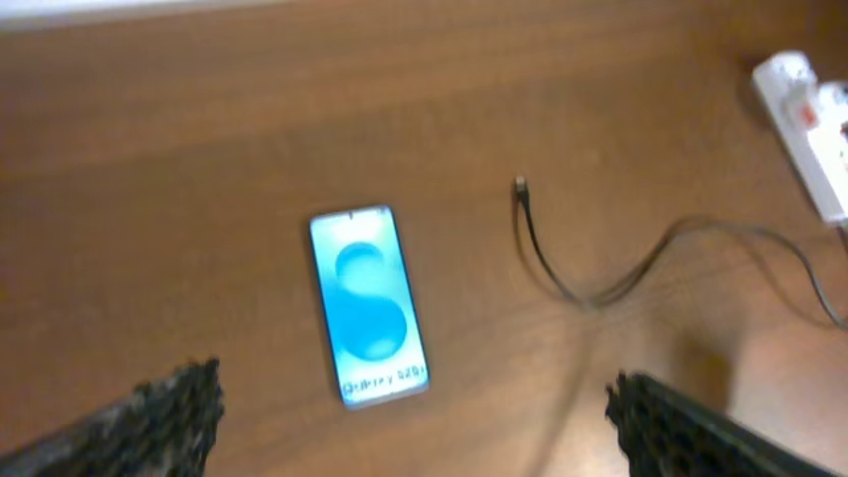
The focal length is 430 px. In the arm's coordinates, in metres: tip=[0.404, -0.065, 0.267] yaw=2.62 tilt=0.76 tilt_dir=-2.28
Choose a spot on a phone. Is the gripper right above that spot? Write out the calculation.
Phone: pixel (366, 293)
Where the gripper would land: (362, 370)
Offset right in the image ≈ -0.001 m
Offset up in the image ≈ 0.063 m
Image right, in the arm's axes = (cos(yaw), sin(yaw)) = (cos(2.62), sin(2.62)) = (-0.867, 0.498)
Image up, in the arm's axes = (-sin(yaw), cos(yaw)) = (-0.498, -0.867)
Move = offset right × image right + offset up × image up = -0.001 × (-0.867, 0.498) + 0.063 × (-0.498, -0.867) = (-0.031, -0.055) m
New position = tip + move = (0.404, -0.065) + (-0.031, -0.055) = (0.373, -0.120) m
Length of the move = √((-0.031)² + (-0.055)²) = 0.063 m
Lined up (within 0.02 m)? 0.063 ≥ 0.02, so no
